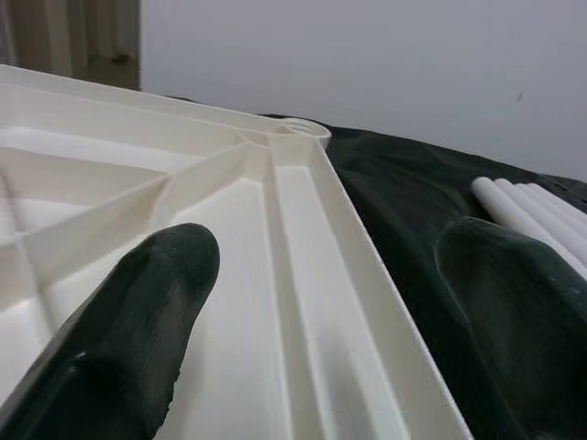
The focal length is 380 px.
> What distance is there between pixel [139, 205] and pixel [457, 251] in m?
~0.181 m.
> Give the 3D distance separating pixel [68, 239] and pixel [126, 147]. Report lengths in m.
~0.165 m.
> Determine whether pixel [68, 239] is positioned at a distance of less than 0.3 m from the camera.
Yep.
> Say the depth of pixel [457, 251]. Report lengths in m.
~0.090 m.
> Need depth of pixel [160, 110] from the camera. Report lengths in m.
~0.351 m.
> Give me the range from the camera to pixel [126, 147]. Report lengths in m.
~0.321 m.
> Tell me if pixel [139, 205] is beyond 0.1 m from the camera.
Yep.
